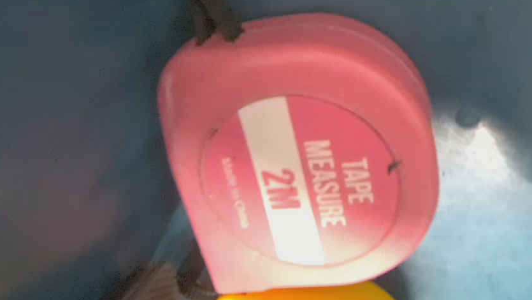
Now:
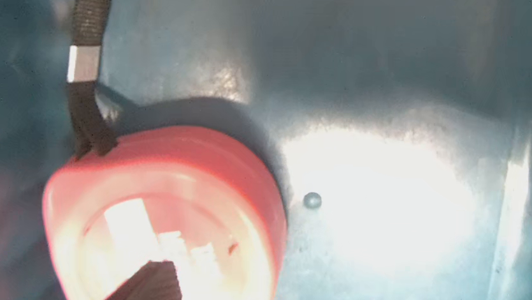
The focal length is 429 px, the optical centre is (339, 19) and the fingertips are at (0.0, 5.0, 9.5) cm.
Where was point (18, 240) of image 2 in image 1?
[128, 139]
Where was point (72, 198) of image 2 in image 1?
[195, 91]
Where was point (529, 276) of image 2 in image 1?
out of view
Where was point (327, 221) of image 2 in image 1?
[483, 141]
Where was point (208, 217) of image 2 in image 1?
[366, 127]
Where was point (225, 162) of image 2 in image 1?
[386, 62]
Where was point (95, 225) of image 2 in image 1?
[225, 125]
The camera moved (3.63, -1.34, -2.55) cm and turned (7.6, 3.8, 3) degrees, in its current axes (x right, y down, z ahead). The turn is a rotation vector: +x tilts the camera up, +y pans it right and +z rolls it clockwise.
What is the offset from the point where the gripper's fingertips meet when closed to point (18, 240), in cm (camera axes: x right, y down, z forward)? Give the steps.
In image 1: (128, 139)
Lens distortion: small
With the camera's turn undone = (128, 139) rotated by (-7.6, -3.8, -3) degrees = (88, 222)
Disparity in x = 88 − 18 = 70 px
Pixels from centre = 88 − 339 = -251 px
Depth = (focal length × move right − pixels from centre × move ahead) ÷ disparity = (429 × 3.63 − (-251) × (-2.55)) ÷ 70 = (1557.27 − 640.05) ÷ 70 = 917.22 ÷ 70 = 13.1 cm
Right of the camera ≈ -9.9 cm
Down from the camera ≈ 6.3 cm
From the fingertips = (right, down, depth) − fingertips = (-9.9, 6.3, 13.1) − (0.0, 5.0, 9.5) = (-9.9, 1.3, 3.6) cm
Between the fingers? no
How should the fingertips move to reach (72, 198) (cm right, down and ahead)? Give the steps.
In image 1: (195, 91)
Lens distortion: small
With the camera's turn undone = (195, 91) rotated by (-7.6, -3.8, -3) degrees = (163, 163)
Disparity in x = 163 − 72 = 91 px
Pixels from centre = 163 − 339 = -176 px
Depth = (focal length × move right − pixels from centre × move ahead) ÷ disparity = (429 × 3.63 − (-176) × (-2.55)) ÷ 91 = (1557.27 − 448.8) ÷ 91 = 1108.47 ÷ 91 = 12.2 cm
Right of the camera ≈ -7.7 cm
Down from the camera ≈ 4.8 cm
From the fingertips = (right, down, depth) − fingertips = (-7.7, 4.8, 12.2) − (0.0, 5.0, 9.5) = (-7.7, -0.2, 2.7) cm
Between the fingers? no
